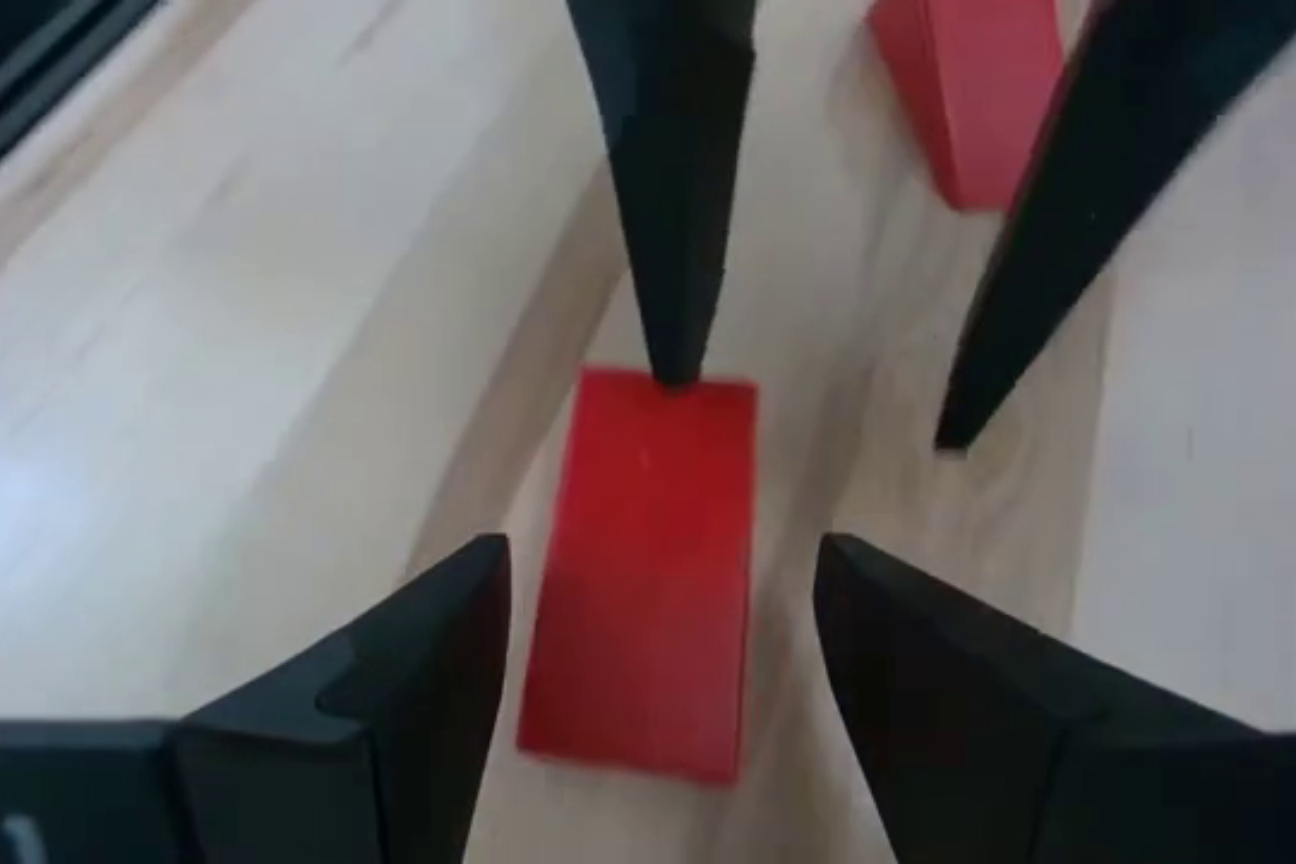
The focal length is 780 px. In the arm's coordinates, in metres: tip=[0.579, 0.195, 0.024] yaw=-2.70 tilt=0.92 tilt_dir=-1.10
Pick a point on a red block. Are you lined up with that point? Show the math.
Red block: at (634, 685)
Spot straight below the gripper: (663, 567)
Error right in the picture ~ -0.005 m
Error up in the picture ~ -0.017 m
Picture right, in the arm's axes = (cos(yaw), sin(yaw)) = (cos(-2.70), sin(-2.70)) = (-0.904, -0.427)
Picture up, in the arm's axes = (-sin(yaw), cos(yaw)) = (0.427, -0.904)
Move = error right * picture right + error up * picture up = -0.005 * (-0.904, -0.427) + (-0.017) * (0.427, -0.904) = (-0.003, 0.018) m
Target = tip + move = (0.579, 0.195) + (-0.003, 0.018) = (0.576, 0.213) m
Length of the move = sqrt((-0.003)**2 + 0.018**2) = 0.018 m
Lined up (within 0.02 m)? 0.018 < 0.02, so yes
